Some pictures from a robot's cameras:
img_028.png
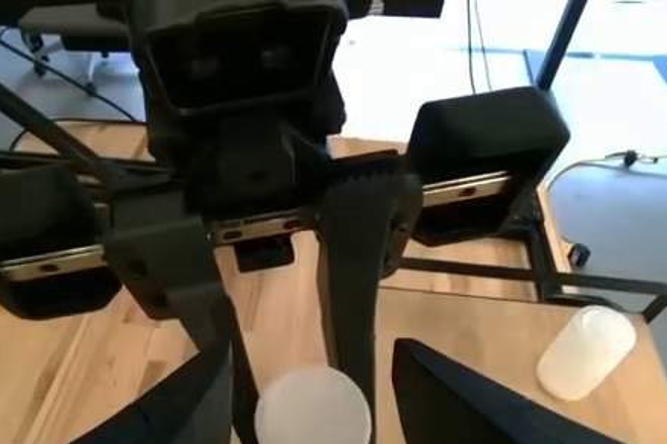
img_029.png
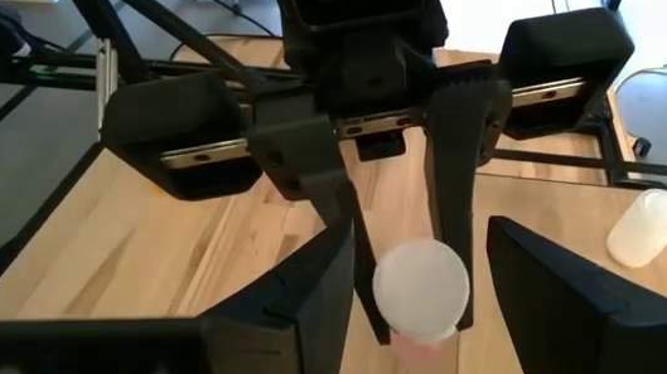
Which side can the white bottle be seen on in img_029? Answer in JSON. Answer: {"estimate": "right"}
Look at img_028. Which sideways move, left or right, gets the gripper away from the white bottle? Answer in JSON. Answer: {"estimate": "left"}
